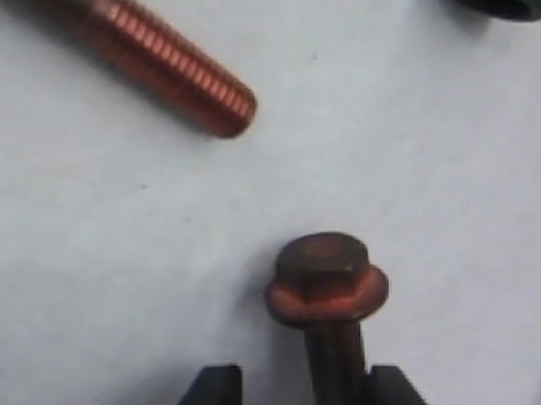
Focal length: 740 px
The camera's distance to the spot at [487, 41] comes out to 13 cm.
Between the spot at [487, 41] and the spot at [504, 303], the distance is 5 cm.
The straight-line distance between the spot at [455, 322] and the spot at [392, 182] is 3 cm.
Looking through the camera, the spot at [273, 85] is about 12 cm away.
The spot at [184, 80] and the spot at [308, 268] sit about 3 cm from each other.
Of the spot at [392, 182] and the spot at [184, 80], the one with the larger depth is the spot at [392, 182].
Seen from the camera, the spot at [504, 303] lies at a depth of 15 cm.
